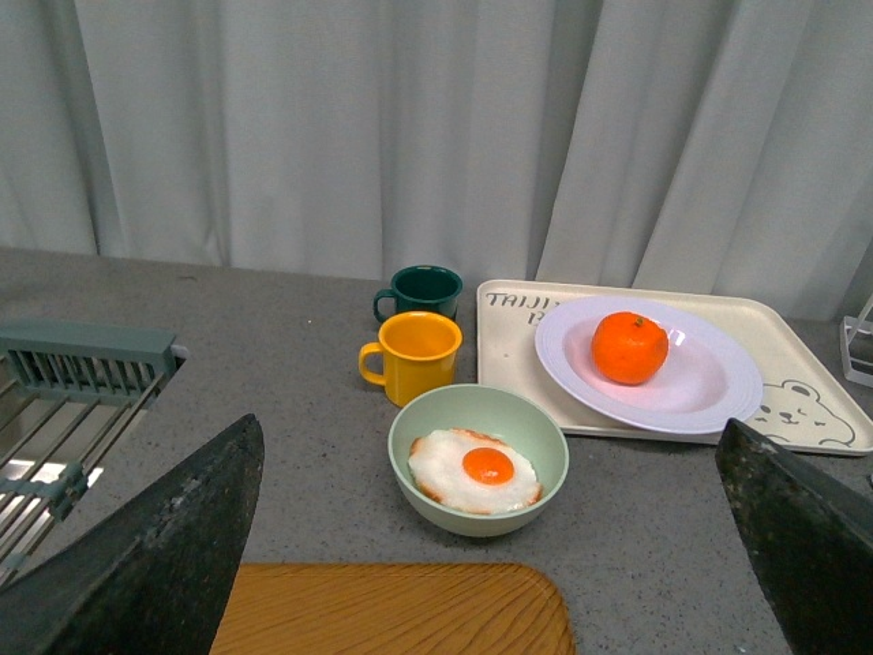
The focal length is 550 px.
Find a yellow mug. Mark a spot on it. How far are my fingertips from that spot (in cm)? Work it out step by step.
Where the fingertips would meet: at (490, 434), depth ≈ 10.2 cm
Yellow mug: at (419, 341), depth ≈ 54.2 cm
Ahead = object depth - fingertip depth = 54.2 - 10.2 = 44.0 cm
Right of the fingertips ≈ -2.6 cm
Down from the fingertips ≈ -1.2 cm
Total distance = √(ahead² + right² + down²) = √(44.0² + (-2.6)² + (-1.2)²) = 44.1 cm
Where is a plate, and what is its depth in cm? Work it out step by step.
Pixel: (707, 382)
Edge pixels: (538, 328), (761, 402)
Span in pixels = √((761 - 538)² + (402 - 328)²) = 235 px
Real span ≈ 22.8 cm
Depth = focal length × real span / span in pixels = 550 × 22.8 / 235 = 53.4 cm
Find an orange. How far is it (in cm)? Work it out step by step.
Pixel: (629, 344)
Edge pixels: (594, 332), (661, 365)
Span in pixels = √((661 - 594)² + (365 - 332)²) = 75 px
Real span ≈ 7.3 cm
Depth = focal length × real span / span in pixels = 550 × 7.3 / 75 = 53.5 cm
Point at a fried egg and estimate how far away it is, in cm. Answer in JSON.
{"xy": [465, 470], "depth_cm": 42.8}
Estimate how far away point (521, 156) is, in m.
0.625
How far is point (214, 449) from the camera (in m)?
0.085
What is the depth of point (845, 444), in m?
0.512
